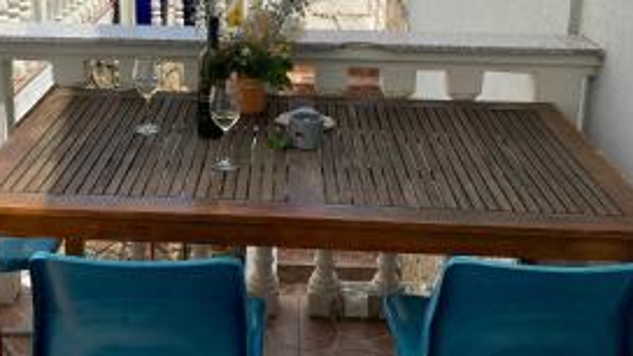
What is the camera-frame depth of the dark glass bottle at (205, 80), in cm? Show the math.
Edge pixels: (208, 17), (210, 139)
Physical span across the line of sight ≈ 38.2 cm
Span in the image = √((210 − 208)² + (139 − 17)²) = 122 px
Focal length ≈ 870 px
Depth = focal length × physical span / span in the image = 870 × 38.2 / 122 = 272.4 cm
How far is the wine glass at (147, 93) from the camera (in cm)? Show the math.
Edge pixels: (145, 59), (149, 136)
Physical span across the line of sight ≈ 27.0 cm
Span in the image = √((149 − 145)² + (136 − 59)²) = 77 px
Depth = focal length × physical span / span in the image = 870 × 27.0 / 77 = 305.1 cm
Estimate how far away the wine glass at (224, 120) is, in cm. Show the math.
Edge pixels: (222, 80), (230, 171)
Physical span across the line of sight ≈ 28.1 cm
Span in the image = √((230 − 222)² + (171 − 80)²) = 91 px
Depth = focal length × physical span / span in the image = 870 × 28.1 / 91 = 268.6 cm
